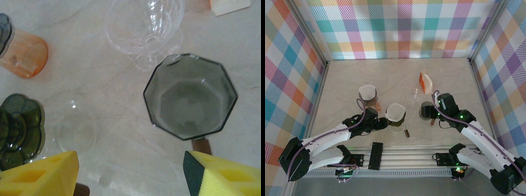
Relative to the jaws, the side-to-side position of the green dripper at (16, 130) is 13.3 cm to the left.
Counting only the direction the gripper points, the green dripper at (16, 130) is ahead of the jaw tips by 8.2 cm.
